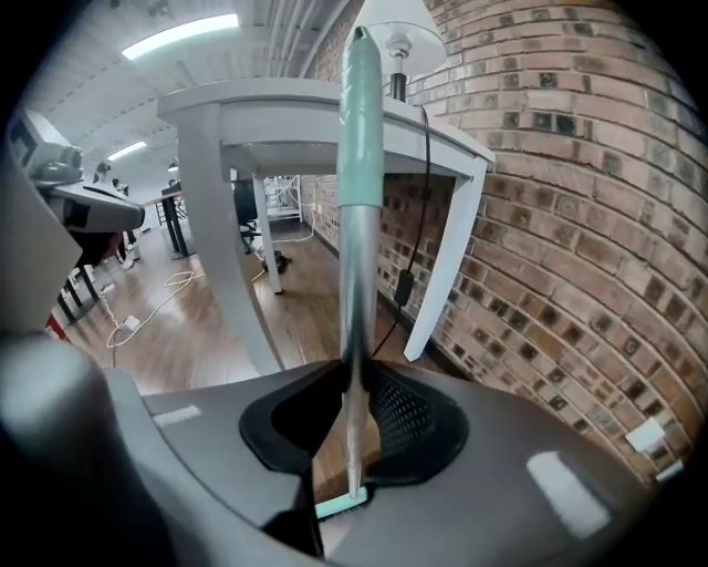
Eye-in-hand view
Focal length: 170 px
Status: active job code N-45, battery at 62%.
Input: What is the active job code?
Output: The active job code is N-45.
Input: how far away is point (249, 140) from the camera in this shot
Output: 0.130m
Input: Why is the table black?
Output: The table beside the wall is actually white, not black.
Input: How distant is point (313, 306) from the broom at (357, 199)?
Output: 0.913m
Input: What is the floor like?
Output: The floor looks like brown wood planks.
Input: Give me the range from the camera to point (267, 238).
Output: 0.837m
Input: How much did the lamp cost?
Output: Can't tell from the photo.
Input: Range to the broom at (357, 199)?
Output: 0.082m
